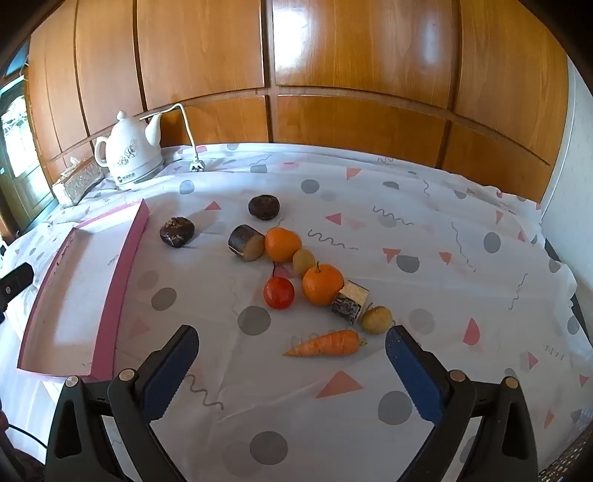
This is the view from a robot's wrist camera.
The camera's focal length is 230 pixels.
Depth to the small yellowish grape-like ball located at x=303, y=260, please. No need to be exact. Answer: around 23 cm
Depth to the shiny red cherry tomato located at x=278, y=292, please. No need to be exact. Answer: around 20 cm
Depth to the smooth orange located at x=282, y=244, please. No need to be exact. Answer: around 24 cm
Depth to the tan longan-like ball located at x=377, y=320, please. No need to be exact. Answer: around 18 cm
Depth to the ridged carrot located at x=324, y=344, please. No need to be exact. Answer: around 17 cm
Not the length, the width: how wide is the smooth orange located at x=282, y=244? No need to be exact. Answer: around 4 cm
